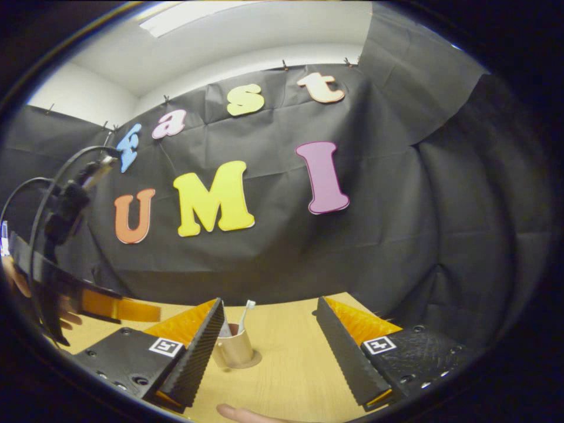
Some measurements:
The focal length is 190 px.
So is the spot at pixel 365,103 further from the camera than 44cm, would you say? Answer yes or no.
yes
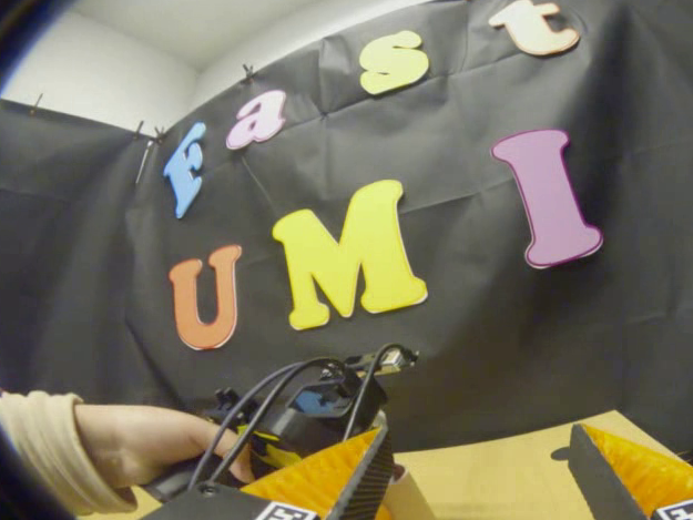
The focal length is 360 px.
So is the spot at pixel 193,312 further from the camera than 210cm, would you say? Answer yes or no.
no
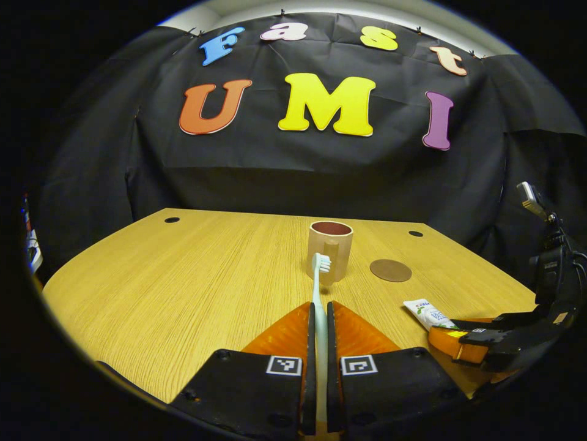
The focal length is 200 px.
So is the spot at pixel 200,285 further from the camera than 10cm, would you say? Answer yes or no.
yes
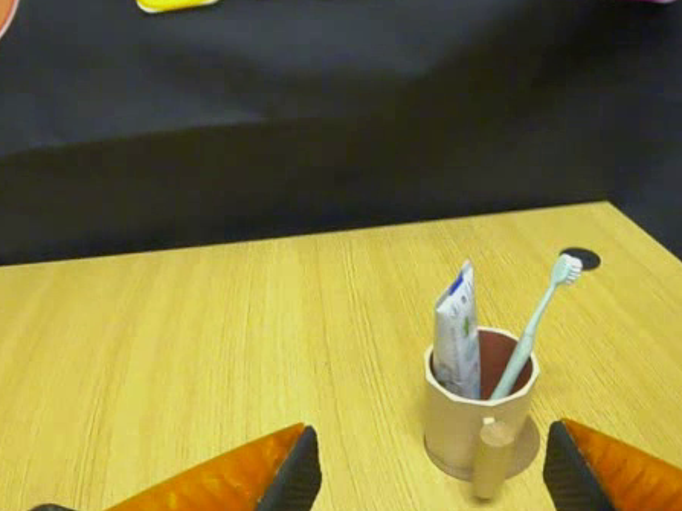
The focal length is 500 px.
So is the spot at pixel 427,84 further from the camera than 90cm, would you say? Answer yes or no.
no
